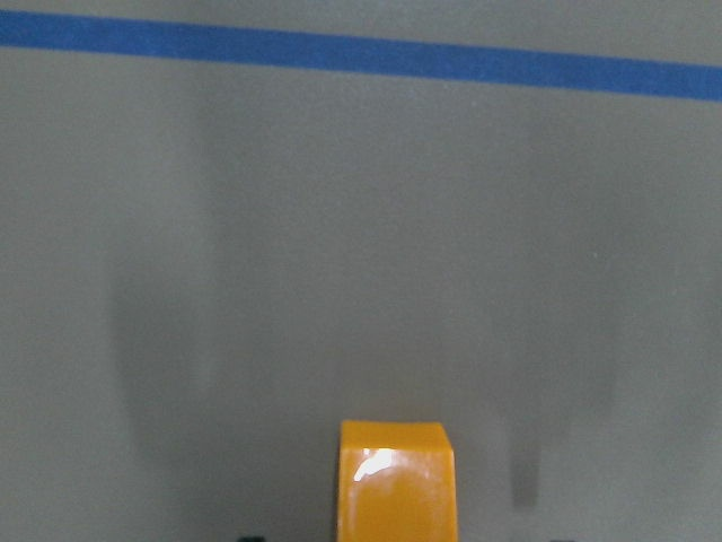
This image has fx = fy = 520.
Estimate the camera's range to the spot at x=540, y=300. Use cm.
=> 16.0 centimetres
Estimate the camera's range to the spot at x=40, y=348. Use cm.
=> 15.7 centimetres
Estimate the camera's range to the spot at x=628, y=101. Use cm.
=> 15.5 centimetres
